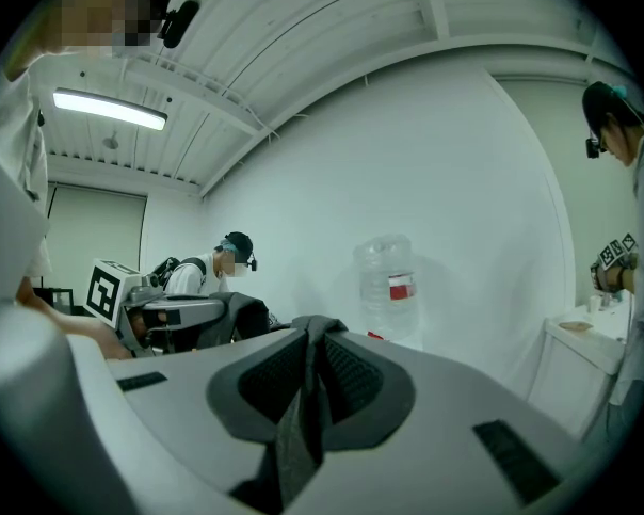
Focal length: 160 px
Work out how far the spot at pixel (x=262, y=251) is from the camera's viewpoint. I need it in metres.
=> 1.661 metres
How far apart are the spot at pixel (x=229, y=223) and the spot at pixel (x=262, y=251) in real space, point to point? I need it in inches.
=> 40.3 inches
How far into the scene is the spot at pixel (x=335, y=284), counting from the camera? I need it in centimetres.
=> 114.2 centimetres
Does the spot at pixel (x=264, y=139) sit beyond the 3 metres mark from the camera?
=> No
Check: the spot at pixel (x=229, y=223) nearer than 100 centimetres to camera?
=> No
